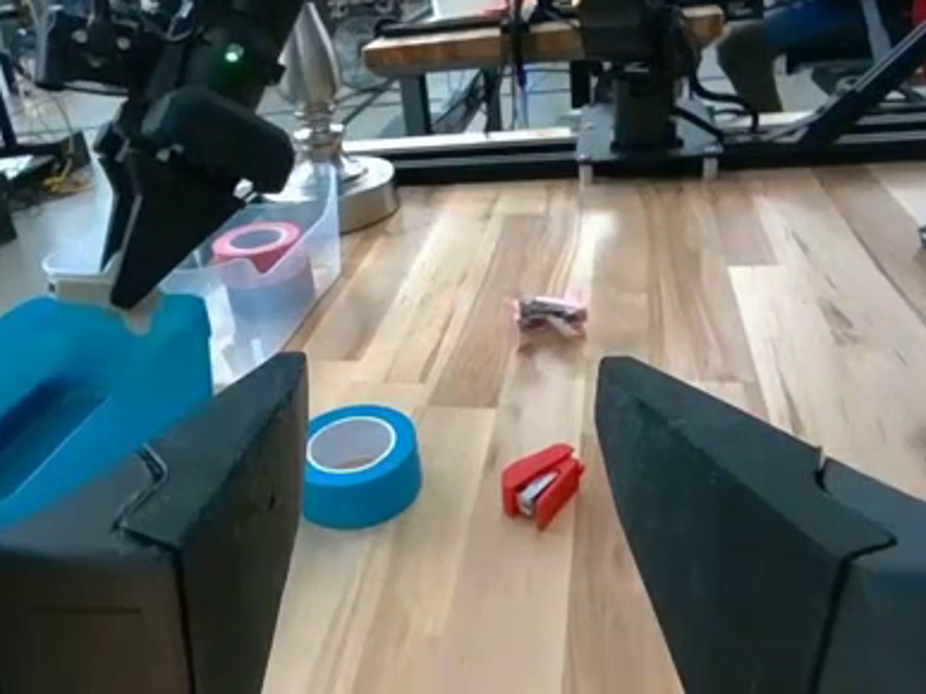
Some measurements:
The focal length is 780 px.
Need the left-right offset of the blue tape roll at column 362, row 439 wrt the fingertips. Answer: Looks like 2.3 cm to the left.
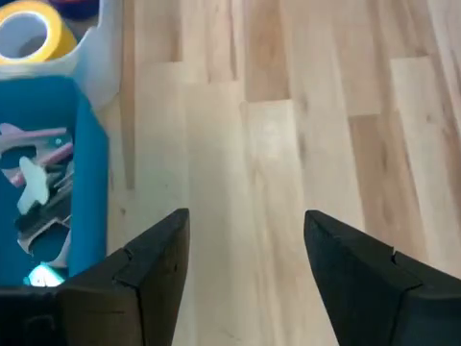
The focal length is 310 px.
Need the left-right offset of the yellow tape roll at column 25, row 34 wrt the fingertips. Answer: Looks like 15.8 cm to the left.
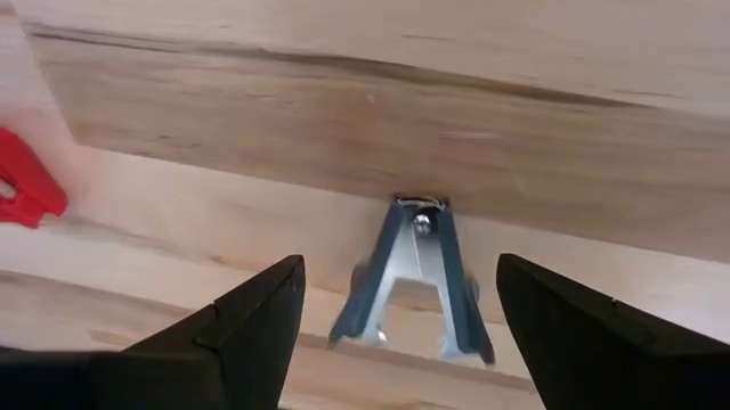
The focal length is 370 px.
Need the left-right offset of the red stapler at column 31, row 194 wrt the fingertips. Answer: Looks like 12.7 cm to the left.
